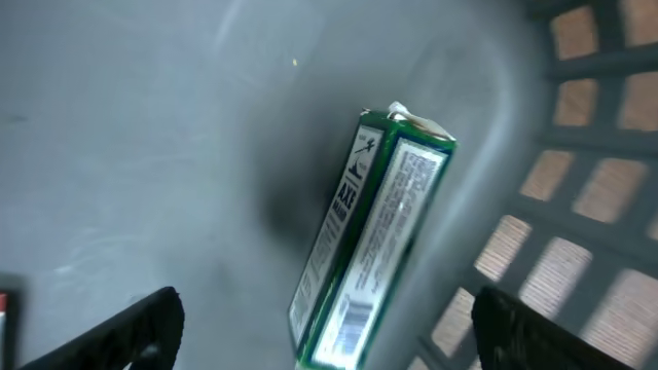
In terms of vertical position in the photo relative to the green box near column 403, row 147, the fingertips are further down.
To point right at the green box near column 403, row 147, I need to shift 2.3 cm to the right and 3.8 cm up.
